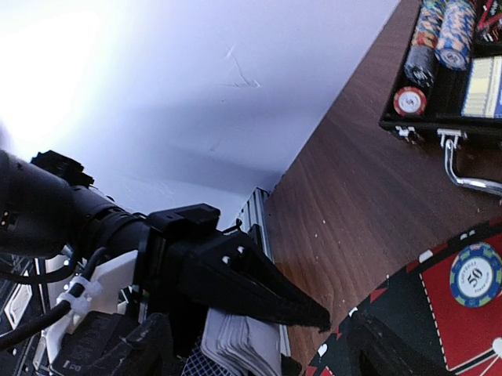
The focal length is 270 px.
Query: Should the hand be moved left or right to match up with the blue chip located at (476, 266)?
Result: right
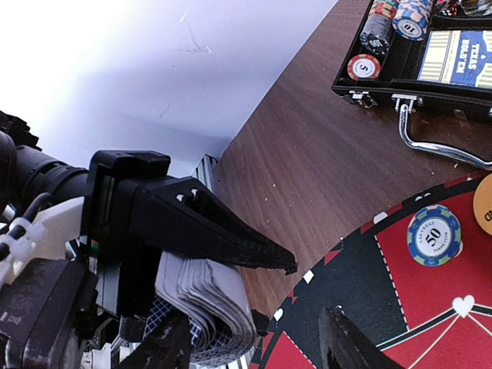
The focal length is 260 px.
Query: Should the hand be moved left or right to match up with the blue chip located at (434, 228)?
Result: right
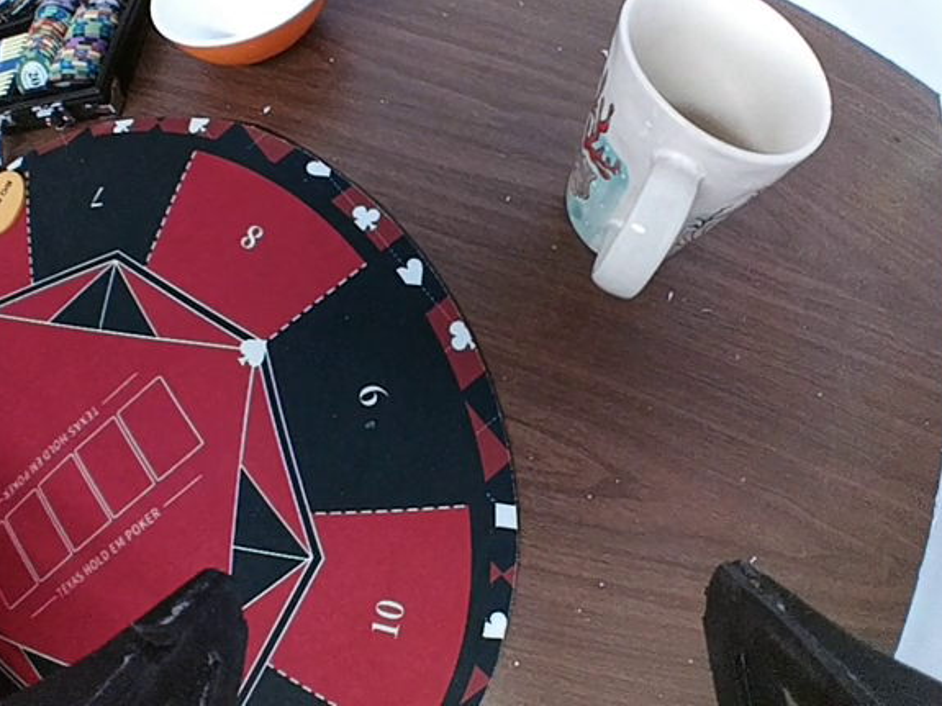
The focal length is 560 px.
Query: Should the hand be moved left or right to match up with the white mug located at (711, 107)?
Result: right
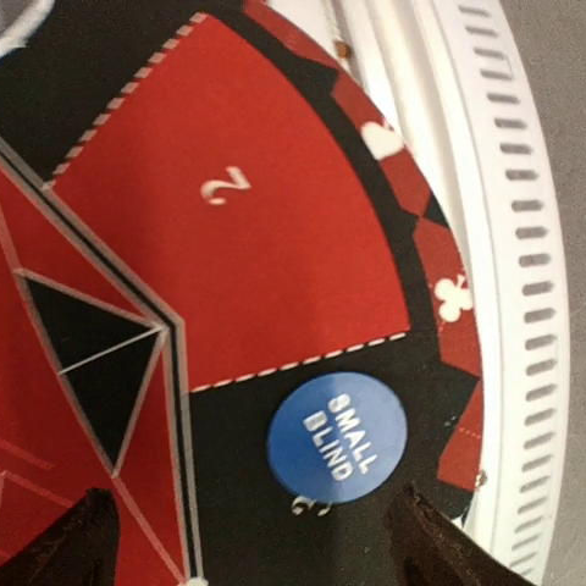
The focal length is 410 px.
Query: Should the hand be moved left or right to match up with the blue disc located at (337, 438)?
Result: right
